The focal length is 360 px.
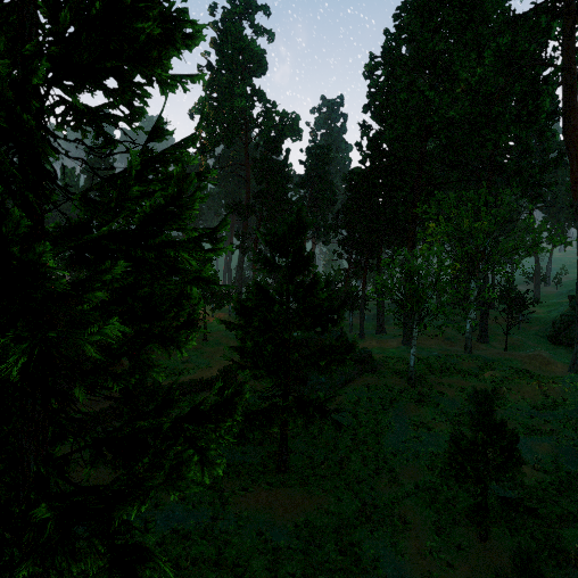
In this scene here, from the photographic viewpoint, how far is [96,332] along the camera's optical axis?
3.84m

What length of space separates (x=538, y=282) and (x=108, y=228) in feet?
257

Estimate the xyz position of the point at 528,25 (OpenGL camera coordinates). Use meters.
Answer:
(17.77, 19.59, -27.27)

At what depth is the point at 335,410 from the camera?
52.0 feet

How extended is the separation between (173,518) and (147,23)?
18.3 m

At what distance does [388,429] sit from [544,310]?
5174 cm

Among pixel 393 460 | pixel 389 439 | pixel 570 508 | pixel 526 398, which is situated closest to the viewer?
pixel 570 508

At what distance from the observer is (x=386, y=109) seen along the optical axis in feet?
149

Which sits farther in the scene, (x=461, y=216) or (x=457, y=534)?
(x=461, y=216)

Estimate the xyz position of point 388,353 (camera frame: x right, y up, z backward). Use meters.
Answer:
(10.65, -6.87, -39.27)

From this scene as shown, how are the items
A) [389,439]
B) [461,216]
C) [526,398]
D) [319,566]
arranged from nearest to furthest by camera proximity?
[319,566]
[389,439]
[526,398]
[461,216]

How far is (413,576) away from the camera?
45.0 ft

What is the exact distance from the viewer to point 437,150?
112 feet

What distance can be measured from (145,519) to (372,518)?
10.2 meters

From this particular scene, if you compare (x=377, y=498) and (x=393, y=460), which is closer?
(x=377, y=498)

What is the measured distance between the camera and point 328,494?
18.5 meters

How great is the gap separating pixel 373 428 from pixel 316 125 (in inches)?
2719

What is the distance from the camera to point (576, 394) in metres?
25.7

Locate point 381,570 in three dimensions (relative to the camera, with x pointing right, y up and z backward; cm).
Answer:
(359, -1093, -1425)

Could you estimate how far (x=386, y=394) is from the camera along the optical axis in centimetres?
2640

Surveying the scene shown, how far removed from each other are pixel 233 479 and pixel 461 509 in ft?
35.9

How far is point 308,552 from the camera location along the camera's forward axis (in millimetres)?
15386

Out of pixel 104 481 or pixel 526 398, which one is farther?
pixel 526 398
